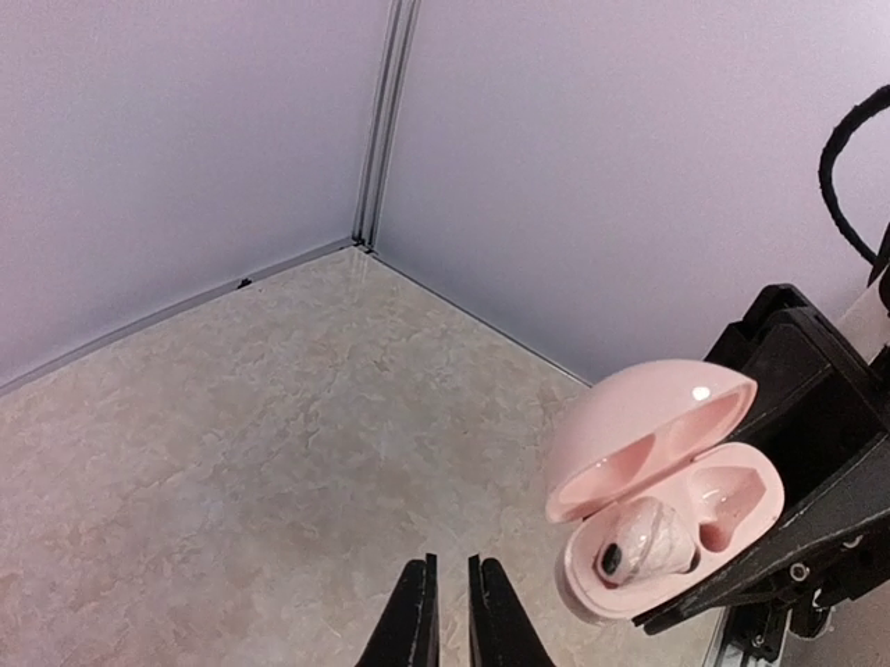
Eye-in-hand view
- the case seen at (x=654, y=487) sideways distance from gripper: Right 3.6 centimetres
